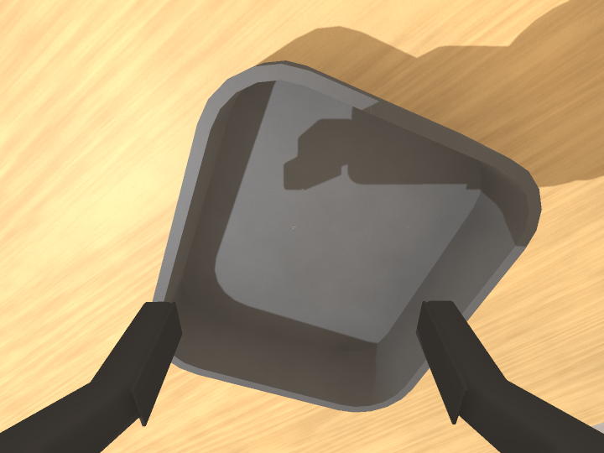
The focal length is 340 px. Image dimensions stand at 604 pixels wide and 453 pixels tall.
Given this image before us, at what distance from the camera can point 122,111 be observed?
0.518 feet

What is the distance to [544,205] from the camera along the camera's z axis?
0.596ft

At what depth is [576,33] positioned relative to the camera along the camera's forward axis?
0.477 feet

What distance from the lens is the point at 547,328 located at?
0.727 feet

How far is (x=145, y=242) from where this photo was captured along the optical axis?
0.190 m

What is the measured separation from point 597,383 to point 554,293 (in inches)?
3.96

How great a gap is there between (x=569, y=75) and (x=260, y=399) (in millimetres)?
264

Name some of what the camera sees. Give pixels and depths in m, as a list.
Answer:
- tray [331,236]: 0.186 m

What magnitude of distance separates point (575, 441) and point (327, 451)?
0.259 m

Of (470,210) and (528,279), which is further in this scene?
(528,279)

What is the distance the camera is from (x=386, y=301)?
8.12 inches

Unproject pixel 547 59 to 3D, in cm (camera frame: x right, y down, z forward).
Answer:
(10.7, -7.3, 15.0)

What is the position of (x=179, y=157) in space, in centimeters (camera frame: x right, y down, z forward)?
(-6.0, -3.4, 16.8)

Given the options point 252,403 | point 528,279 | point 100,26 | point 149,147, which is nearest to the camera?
point 100,26

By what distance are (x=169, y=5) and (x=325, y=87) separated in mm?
79

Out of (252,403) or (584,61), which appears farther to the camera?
(252,403)

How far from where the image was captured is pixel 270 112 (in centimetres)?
15.6

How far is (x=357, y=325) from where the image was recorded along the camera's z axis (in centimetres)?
21.5
